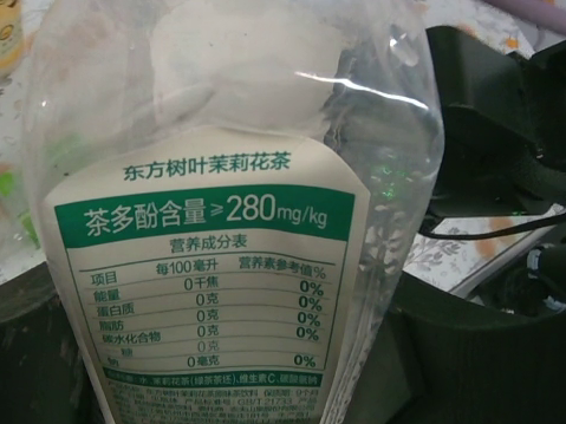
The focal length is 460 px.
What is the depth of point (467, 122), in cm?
16.4
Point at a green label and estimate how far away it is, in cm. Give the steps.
Location: (310, 210)
Endpoints: (58, 219), (352, 211)
Size in the image = sqrt((352 - 58)^2 + (219 - 211)^2) = 294 px
True size ≈ 4.0 cm
Distance from the camera = focal length * true size / size in the image = 460 * 4.0 / 294 = 6.3 cm
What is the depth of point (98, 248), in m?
0.065
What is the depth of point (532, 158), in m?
0.180
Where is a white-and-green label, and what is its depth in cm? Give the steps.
Location: (210, 242)
Endpoints: (60, 287), (351, 287)
Size in the image = 351 - 60 = 291 px
True size ≈ 4.4 cm
Distance from the camera = focal length * true size / size in the image = 460 * 4.4 / 291 = 7.0 cm
